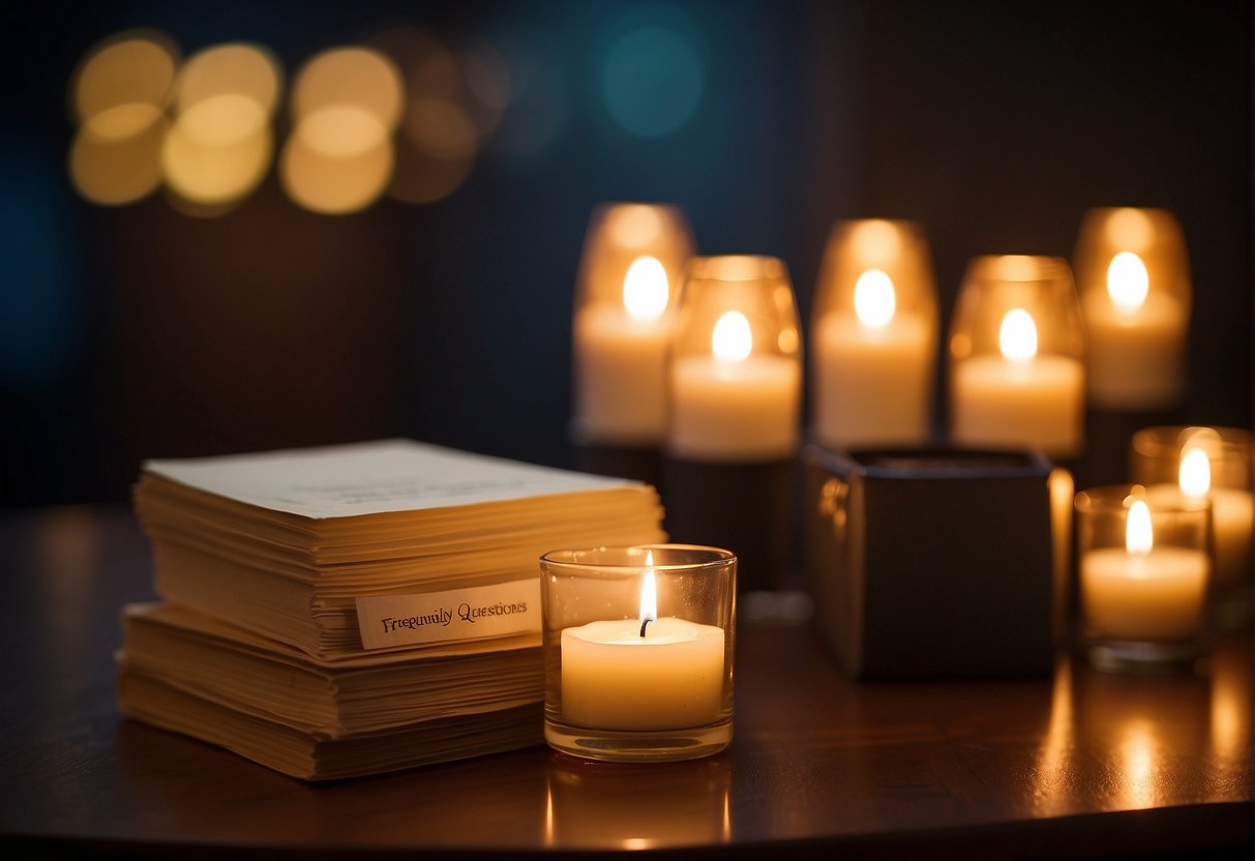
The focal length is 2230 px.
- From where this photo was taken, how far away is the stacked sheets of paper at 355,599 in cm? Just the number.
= 83.2
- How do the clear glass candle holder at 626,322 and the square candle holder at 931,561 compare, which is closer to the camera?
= square candle holder
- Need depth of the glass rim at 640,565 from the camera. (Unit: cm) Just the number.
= 86.5
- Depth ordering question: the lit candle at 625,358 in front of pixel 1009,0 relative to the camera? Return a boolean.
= True
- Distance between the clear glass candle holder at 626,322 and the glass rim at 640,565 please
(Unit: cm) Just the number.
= 32.3
